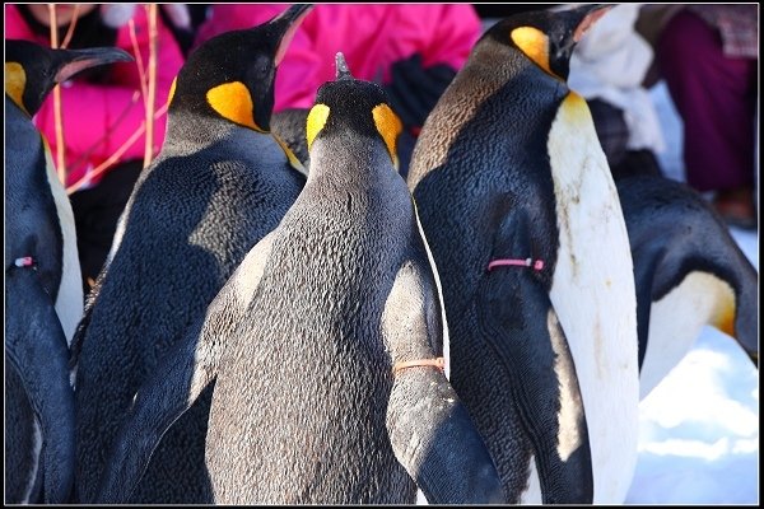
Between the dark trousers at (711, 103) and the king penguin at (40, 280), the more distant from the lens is the dark trousers.
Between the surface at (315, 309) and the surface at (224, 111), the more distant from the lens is the surface at (224, 111).
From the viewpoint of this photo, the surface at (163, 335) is 213 centimetres away.
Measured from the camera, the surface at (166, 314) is 214 centimetres away.
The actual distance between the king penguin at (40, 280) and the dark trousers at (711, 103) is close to 235 centimetres.
